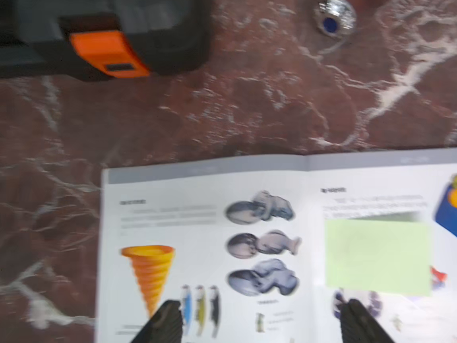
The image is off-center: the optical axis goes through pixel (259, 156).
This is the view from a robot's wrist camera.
vector from the fingertips to the booklet, camera axes (x forward, y left, z up), in cm? (12.9, 3.8, -0.4)
Along the camera's axes (x forward, y left, z up), how many cm is the pale green sticky note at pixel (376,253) from the gripper's fingertips in x, in y, and in z? Make each value positive if it lies on that axis's positive side of the fingertips. (12.3, -9.5, -2.2)
